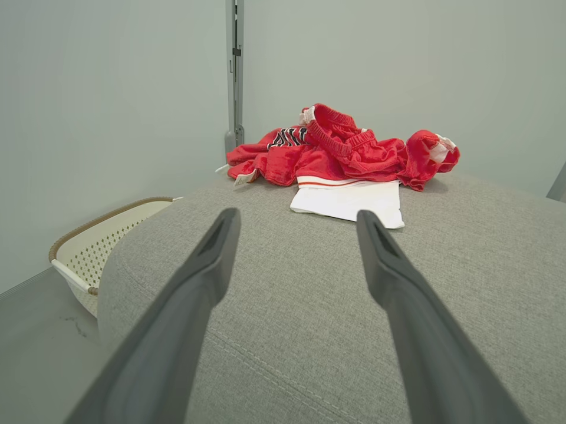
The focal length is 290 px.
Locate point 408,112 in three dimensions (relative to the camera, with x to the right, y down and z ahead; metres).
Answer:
(0.345, -0.276, 0.772)

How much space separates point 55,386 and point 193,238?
1.420ft

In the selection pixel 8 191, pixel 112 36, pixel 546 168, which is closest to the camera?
pixel 8 191

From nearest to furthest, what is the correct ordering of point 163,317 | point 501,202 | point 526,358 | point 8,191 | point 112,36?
point 163,317 → point 526,358 → point 501,202 → point 8,191 → point 112,36

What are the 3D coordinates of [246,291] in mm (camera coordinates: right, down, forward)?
(-33, 73, 269)

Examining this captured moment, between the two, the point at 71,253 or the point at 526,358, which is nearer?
the point at 526,358

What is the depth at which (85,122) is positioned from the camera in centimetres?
57.7

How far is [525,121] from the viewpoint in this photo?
2.137 feet

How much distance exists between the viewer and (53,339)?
56.1 centimetres

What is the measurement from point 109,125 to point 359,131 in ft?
1.742

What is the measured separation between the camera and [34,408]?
45.7 centimetres

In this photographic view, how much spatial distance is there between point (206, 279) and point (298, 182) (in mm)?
313

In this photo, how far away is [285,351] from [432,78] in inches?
29.98

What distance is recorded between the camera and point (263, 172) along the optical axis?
39.8 centimetres

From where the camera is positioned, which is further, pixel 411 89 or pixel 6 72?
pixel 411 89

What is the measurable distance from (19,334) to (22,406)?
155 millimetres

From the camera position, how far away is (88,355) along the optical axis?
53.9 centimetres

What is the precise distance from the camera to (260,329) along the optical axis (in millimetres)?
245

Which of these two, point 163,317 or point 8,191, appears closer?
point 163,317

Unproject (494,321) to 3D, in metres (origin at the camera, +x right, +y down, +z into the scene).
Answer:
(0.179, 0.093, 0.238)

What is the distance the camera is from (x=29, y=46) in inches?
17.96

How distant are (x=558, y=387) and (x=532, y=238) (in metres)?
0.189

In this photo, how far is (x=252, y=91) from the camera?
98.5 centimetres
